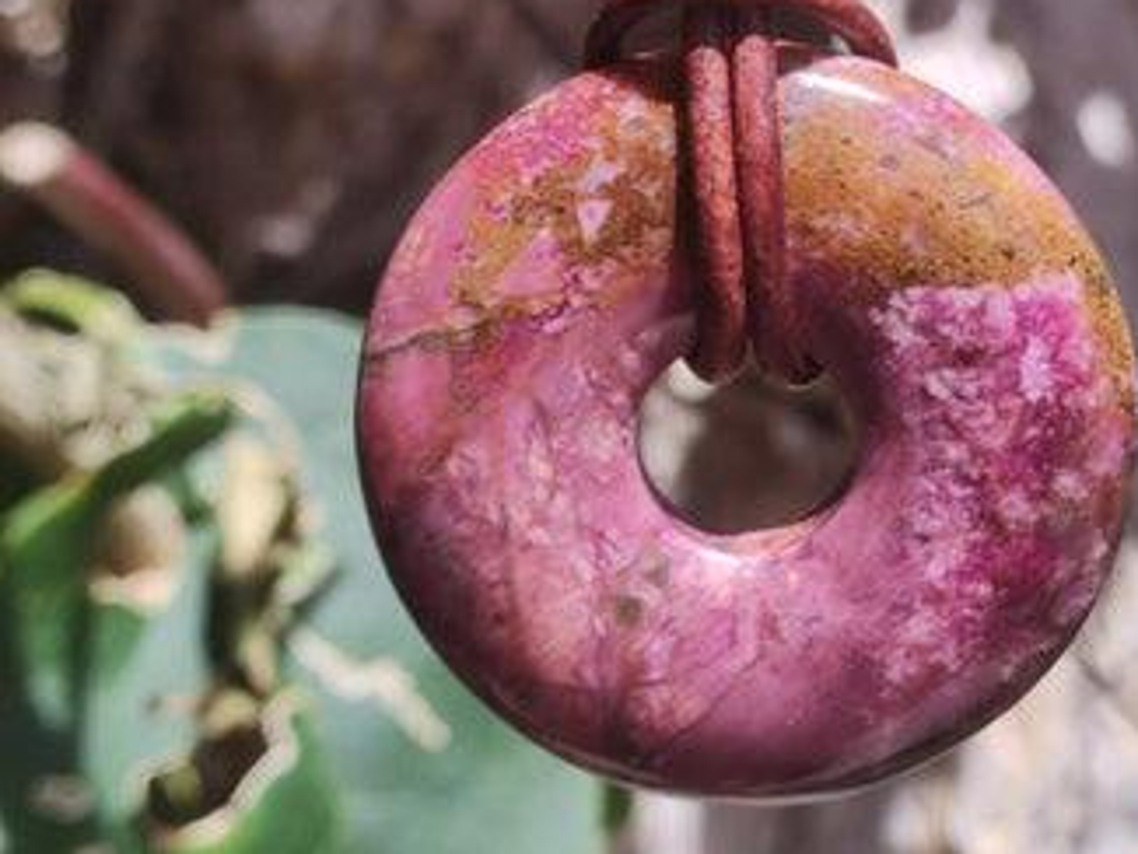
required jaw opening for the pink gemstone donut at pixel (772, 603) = 4 cm
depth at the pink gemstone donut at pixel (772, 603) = 16 cm
